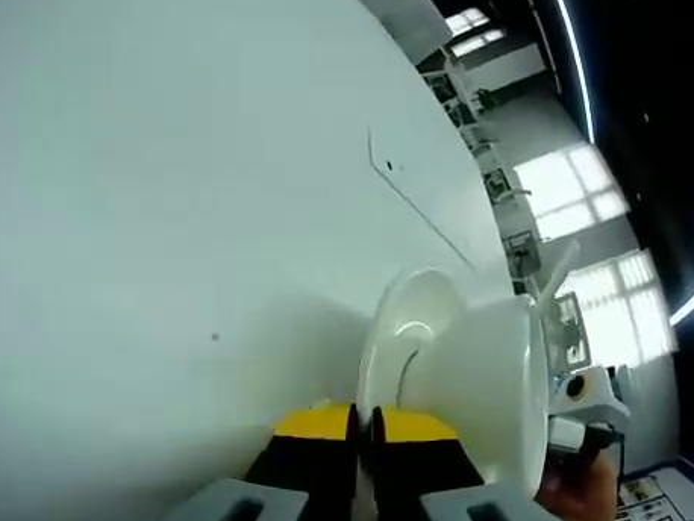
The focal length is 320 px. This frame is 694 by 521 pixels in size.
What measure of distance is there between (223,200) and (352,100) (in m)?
0.222

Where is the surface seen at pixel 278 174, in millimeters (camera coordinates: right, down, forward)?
(-40, -49, 178)

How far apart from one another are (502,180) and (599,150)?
87.59 inches

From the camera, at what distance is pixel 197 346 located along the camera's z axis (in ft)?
0.363

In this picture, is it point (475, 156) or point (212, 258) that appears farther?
point (475, 156)

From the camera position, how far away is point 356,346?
18.9 cm

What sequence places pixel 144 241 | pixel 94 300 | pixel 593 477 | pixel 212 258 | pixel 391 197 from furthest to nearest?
pixel 391 197
pixel 593 477
pixel 212 258
pixel 144 241
pixel 94 300

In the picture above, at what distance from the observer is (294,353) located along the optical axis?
5.85 inches

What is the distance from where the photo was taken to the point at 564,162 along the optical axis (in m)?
4.367

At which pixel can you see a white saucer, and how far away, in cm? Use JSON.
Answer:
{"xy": [402, 326], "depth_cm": 14.8}

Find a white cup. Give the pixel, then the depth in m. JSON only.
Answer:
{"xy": [500, 386], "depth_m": 0.104}

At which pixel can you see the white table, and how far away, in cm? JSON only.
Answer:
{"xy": [152, 205], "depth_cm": 11.0}

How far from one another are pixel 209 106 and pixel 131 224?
8.4 cm

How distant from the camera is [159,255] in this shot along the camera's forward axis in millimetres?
108

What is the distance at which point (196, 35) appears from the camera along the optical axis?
148 millimetres

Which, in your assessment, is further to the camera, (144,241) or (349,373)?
(349,373)

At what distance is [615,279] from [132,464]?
16.765 feet

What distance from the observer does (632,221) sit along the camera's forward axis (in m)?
3.377

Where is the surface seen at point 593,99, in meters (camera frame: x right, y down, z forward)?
(3.556, -2.366, 3.185)

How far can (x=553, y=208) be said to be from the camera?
4.340 meters
